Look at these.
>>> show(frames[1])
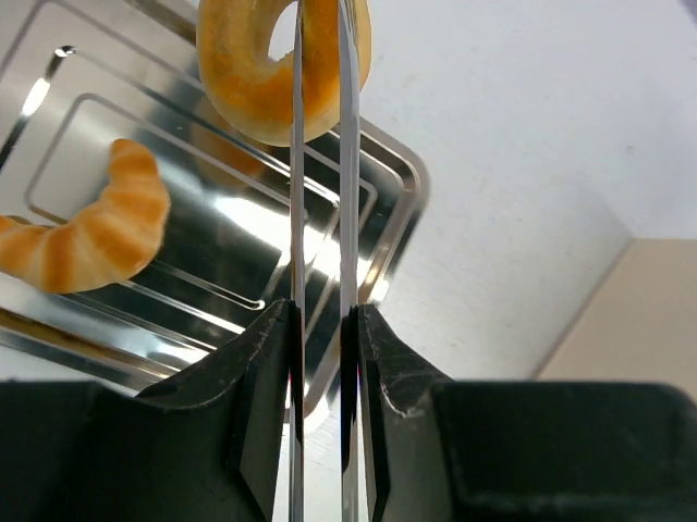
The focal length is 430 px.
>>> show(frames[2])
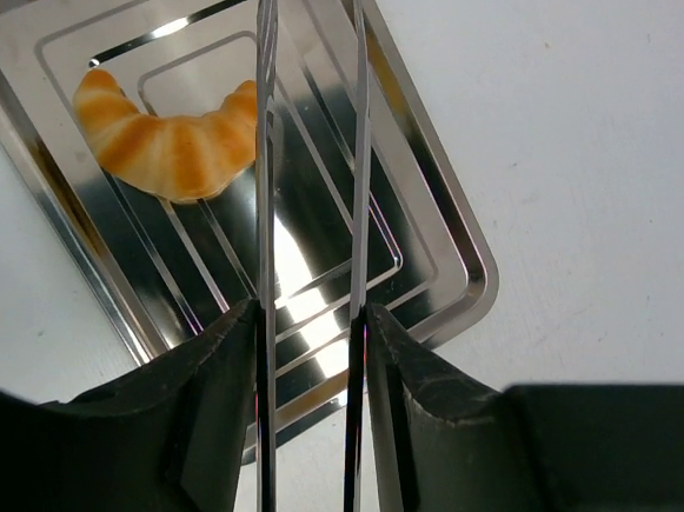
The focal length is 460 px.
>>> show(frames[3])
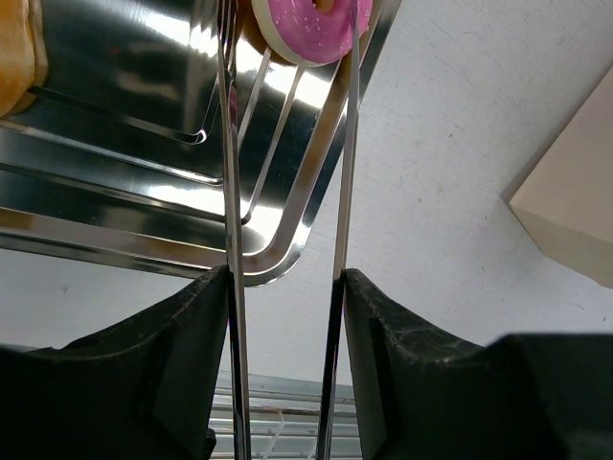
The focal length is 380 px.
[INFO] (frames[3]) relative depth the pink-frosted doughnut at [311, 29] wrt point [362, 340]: 96mm.
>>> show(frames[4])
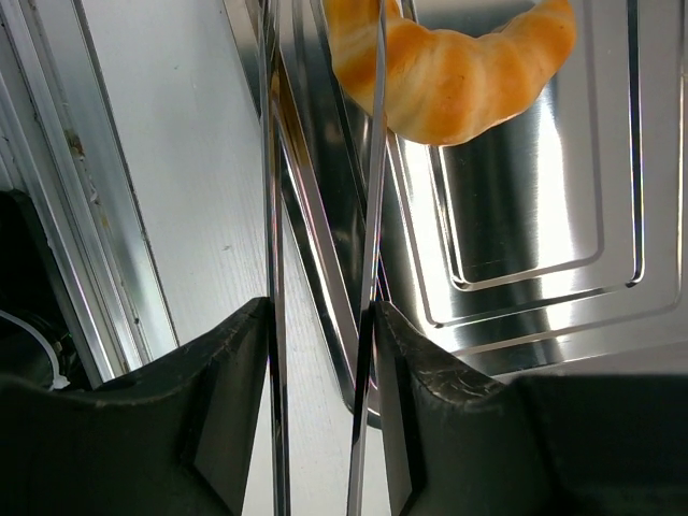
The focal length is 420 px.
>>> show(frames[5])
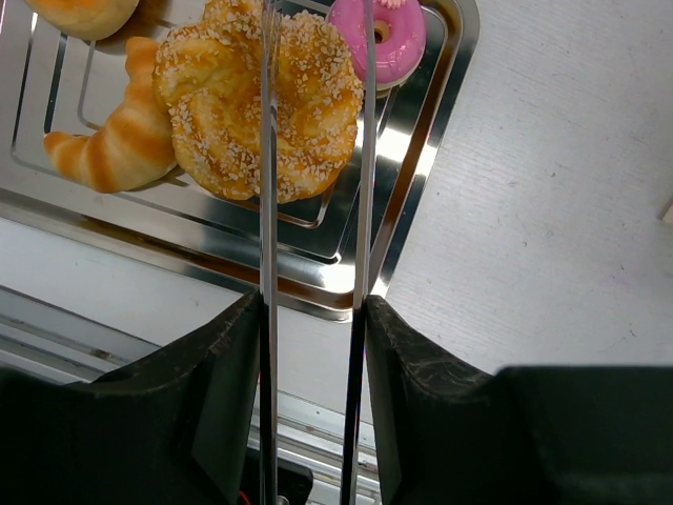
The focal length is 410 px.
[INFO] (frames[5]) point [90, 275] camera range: 332mm.
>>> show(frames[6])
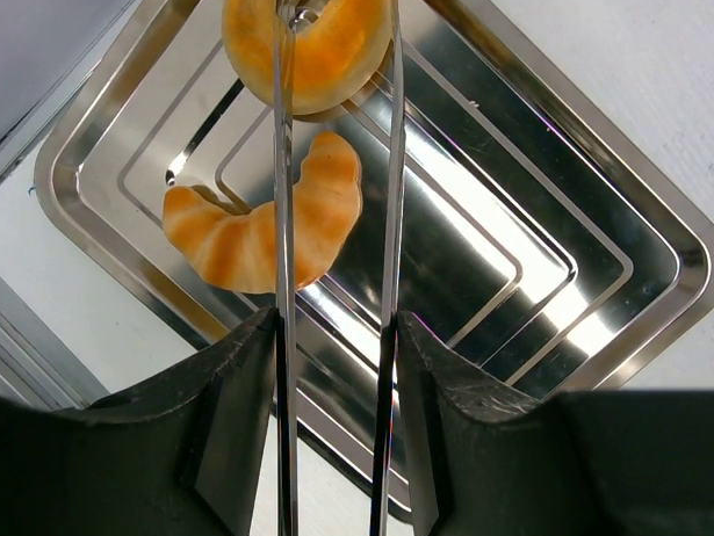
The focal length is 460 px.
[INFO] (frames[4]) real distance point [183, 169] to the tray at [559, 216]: 218mm.
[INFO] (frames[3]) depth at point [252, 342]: 305mm.
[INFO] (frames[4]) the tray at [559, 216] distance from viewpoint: 241mm.
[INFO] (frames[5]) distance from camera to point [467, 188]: 315mm.
